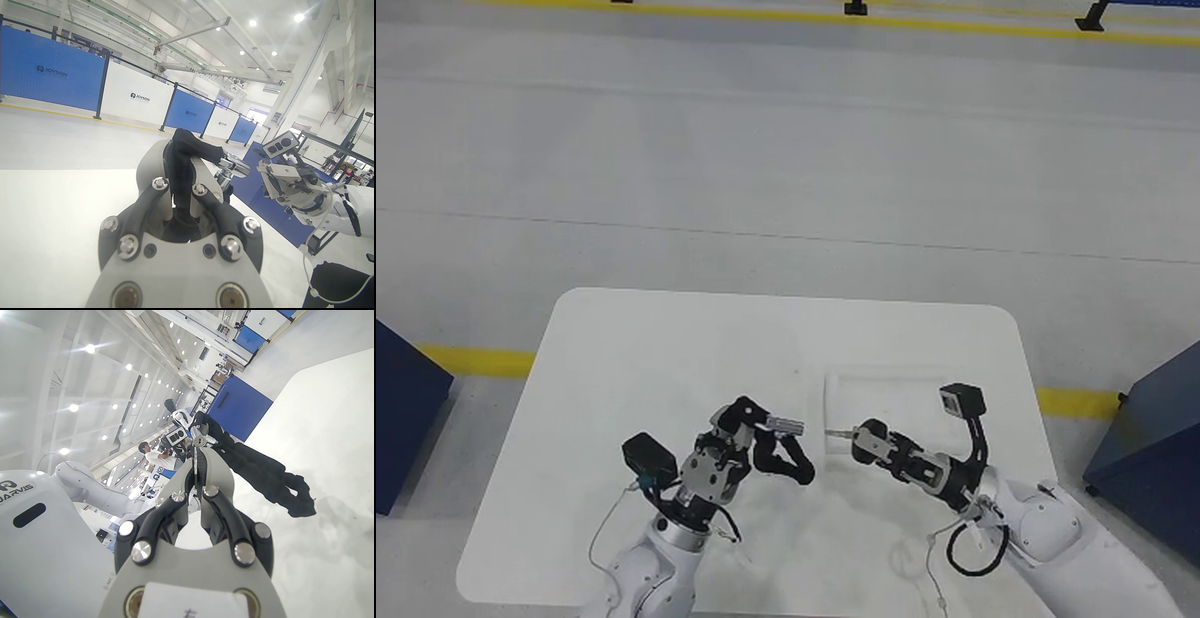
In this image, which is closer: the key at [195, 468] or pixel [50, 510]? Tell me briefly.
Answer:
That would be the key at [195, 468].
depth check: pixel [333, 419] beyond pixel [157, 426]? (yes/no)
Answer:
no
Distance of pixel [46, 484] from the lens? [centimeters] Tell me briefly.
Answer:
It's 32.9 centimeters away.
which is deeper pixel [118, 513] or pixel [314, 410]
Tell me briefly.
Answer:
That's pixel [118, 513].
